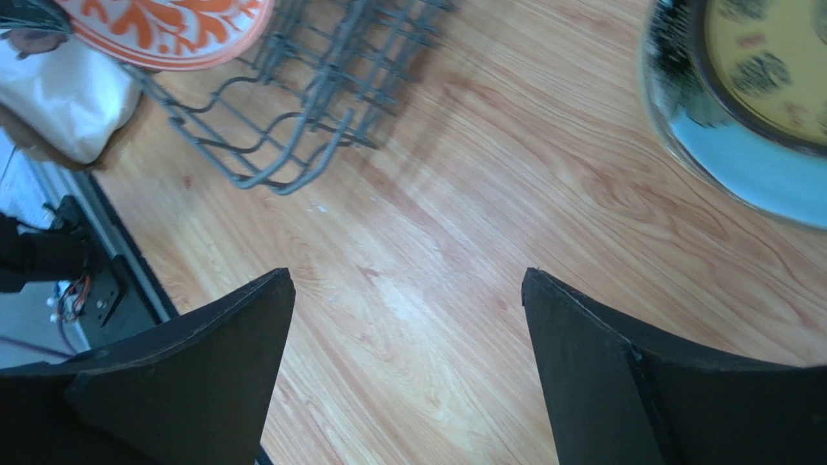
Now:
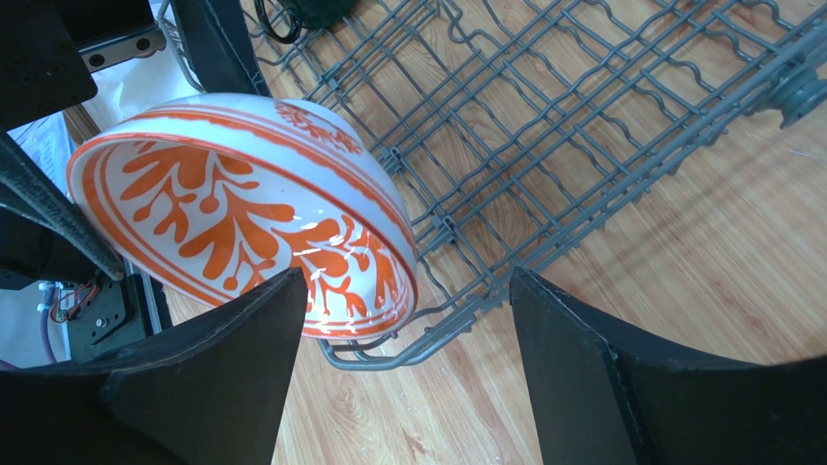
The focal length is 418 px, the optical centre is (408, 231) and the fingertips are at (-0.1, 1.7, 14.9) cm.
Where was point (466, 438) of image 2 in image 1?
[406, 245]
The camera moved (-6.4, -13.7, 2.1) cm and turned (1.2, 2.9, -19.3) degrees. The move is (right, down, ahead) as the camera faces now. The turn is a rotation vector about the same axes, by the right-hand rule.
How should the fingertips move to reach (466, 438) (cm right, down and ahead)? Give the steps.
In image 1: (406, 245)
Lens distortion: small
Without the rotation = (406, 245) rotated by (-1.2, -2.9, 19.3) degrees = (379, 249)
Parallax in y = 249 - 438 = -189 px
Pixels from centre = 249 - 231 = 18 px
Depth = (focal length × move down - pixels from centre × move ahead) / parallax = (418 × (-13.7) - 18 × 2.1) / (-189) = (-5726.6 - 37.8) / (-189) = -5764.4 / (-189) = 30.5 cm
Right of the camera = (x - centre x) × depth / focal length = (466 - 408) × 30.5 / 418 = 4.2 cm
Down from the camera = (y - centre y) × depth / focal length = (438 - 231) × 30.5 / 418 = 15.1 cm
From the fingertips = (right, down, depth) - fingertips = (4.2, 15.1, 30.5) - (-0.1, 1.7, 14.9) = (4.3, 13.4, 15.6) cm
Between the fingers? no
